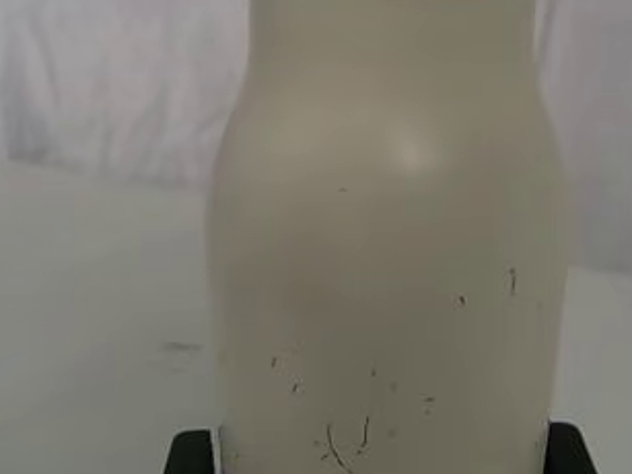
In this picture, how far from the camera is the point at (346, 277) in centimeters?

12.1 centimetres

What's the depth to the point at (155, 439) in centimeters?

33.8 centimetres

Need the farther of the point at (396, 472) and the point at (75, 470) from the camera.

the point at (75, 470)

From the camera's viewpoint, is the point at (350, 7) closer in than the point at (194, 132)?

yes

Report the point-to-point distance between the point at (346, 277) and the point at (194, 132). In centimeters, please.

51.5 centimetres

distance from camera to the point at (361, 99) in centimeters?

11.5 centimetres

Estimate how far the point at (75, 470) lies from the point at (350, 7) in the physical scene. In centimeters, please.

26.3 centimetres

